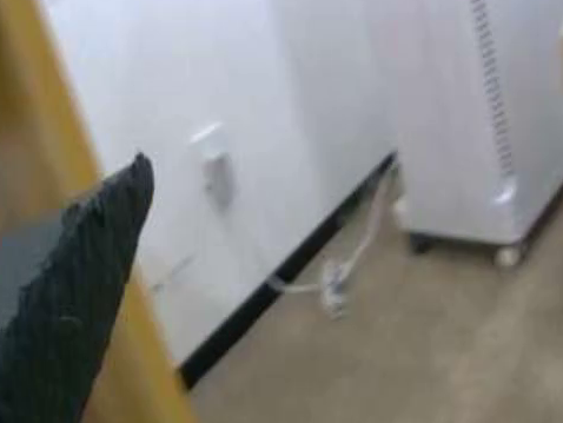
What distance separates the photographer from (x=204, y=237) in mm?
1375

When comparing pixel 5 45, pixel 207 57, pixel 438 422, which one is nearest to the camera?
pixel 5 45

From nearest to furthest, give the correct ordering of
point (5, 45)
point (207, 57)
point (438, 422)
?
point (5, 45), point (438, 422), point (207, 57)

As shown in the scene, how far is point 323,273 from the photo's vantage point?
1.451 metres

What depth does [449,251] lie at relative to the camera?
4.355 ft

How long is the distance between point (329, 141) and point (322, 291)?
36.5cm

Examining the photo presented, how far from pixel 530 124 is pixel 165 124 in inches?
31.20

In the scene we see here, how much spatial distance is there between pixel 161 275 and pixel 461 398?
0.684 meters

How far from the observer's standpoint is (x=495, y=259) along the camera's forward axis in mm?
1224

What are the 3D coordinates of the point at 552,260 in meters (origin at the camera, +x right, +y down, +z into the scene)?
(0.562, 0.077, 1.131)

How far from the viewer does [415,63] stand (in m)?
1.158

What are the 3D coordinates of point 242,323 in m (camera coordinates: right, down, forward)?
(-0.092, 0.205, 1.439)

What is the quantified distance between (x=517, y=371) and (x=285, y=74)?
2.739 feet

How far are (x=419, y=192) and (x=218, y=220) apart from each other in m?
0.481

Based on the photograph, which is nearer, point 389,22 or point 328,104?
point 389,22

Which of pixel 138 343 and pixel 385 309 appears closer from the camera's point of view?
pixel 138 343

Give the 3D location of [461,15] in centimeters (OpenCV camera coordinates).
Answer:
(33.8, -27.6, 103.2)

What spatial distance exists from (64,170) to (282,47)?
3.591 feet

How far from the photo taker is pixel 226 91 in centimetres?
139.7

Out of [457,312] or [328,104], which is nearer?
[457,312]

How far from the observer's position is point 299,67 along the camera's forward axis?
1.543 m

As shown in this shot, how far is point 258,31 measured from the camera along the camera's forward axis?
1452 mm

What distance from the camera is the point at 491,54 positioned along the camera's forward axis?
1.046 meters
